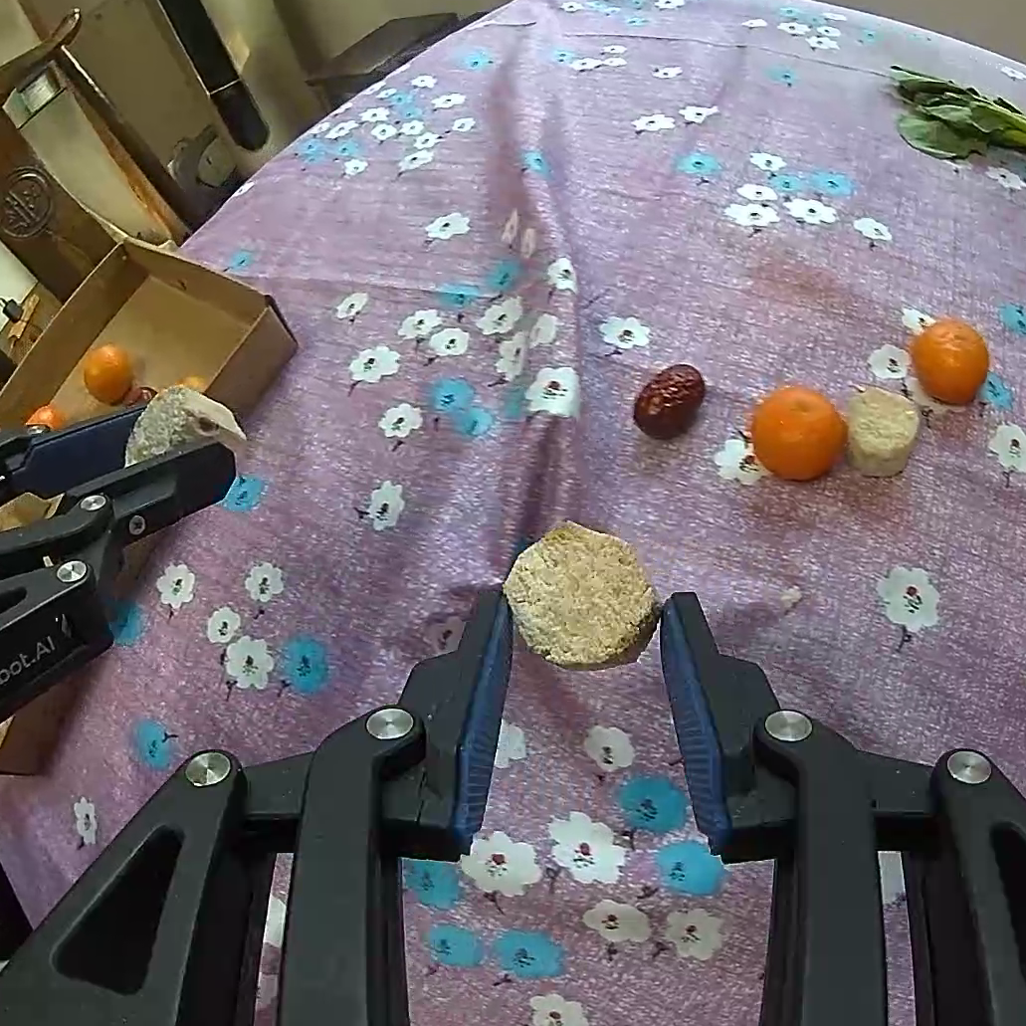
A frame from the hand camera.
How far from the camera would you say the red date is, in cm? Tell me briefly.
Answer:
Close to 22.9 cm.
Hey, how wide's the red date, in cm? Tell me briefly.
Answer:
Maybe 2.4 cm.
